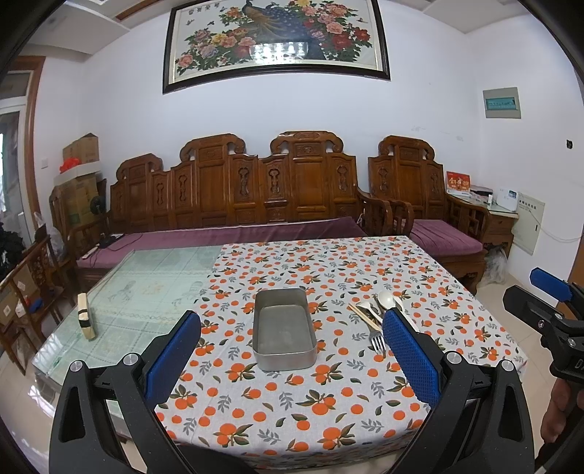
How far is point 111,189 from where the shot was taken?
59.45 inches

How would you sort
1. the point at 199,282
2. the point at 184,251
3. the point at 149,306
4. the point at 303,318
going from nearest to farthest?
1. the point at 303,318
2. the point at 149,306
3. the point at 199,282
4. the point at 184,251

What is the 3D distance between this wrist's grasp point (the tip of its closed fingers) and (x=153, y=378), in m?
0.088

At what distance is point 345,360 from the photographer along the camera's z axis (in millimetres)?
404

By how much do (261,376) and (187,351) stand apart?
0.347 metres

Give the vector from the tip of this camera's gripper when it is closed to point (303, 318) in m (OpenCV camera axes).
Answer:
(0.030, 0.137, 0.397)

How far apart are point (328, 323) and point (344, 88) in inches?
64.70

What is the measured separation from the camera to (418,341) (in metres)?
0.078

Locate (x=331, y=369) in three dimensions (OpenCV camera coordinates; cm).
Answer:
(7.8, 23.6, 38.7)

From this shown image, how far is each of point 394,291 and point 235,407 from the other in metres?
0.518

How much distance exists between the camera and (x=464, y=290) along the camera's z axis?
0.559 meters

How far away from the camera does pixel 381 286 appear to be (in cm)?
63.4

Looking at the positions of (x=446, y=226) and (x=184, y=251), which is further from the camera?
(x=446, y=226)

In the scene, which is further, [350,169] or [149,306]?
[350,169]

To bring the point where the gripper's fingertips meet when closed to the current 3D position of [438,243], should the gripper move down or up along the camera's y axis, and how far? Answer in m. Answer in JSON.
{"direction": "up", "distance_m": 0.062}

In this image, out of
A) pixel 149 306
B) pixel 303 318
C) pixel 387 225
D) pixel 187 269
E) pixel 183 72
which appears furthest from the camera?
pixel 183 72

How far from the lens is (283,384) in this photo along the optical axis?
0.361 metres

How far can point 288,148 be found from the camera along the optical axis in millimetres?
1501

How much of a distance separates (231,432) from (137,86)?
7.665 feet

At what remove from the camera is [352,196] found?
1557 millimetres

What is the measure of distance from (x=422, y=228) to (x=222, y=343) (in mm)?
1395

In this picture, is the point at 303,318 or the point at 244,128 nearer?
the point at 303,318

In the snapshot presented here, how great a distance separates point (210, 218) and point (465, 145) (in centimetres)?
233.3

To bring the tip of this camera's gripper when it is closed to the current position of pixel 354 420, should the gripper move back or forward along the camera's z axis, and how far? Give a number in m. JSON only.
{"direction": "forward", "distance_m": 0.149}

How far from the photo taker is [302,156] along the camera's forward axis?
151.2 cm

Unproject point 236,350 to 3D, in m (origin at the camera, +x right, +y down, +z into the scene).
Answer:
(-0.118, 0.221, 0.438)

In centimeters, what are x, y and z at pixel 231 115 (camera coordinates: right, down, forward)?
(-44.7, -98.9, 141.9)
